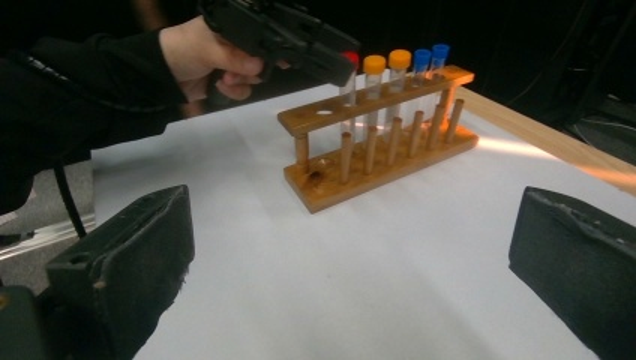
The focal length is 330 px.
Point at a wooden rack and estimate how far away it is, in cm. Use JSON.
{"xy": [330, 177], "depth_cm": 35.1}
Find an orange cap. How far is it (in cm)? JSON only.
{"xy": [374, 63], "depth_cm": 31.3}
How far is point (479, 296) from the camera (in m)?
0.257
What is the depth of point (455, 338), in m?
0.232
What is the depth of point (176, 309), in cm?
25.5
